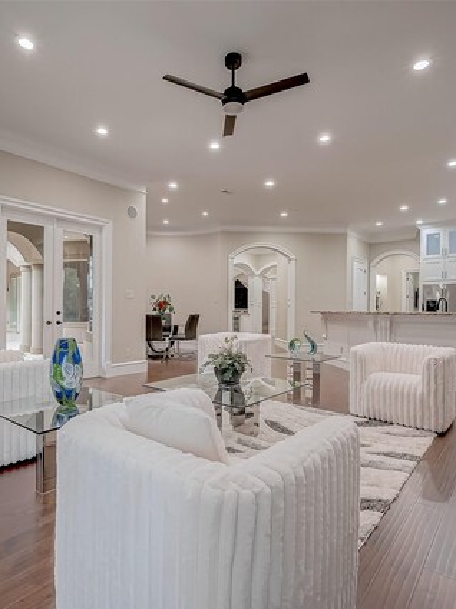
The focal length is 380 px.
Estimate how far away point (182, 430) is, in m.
1.25
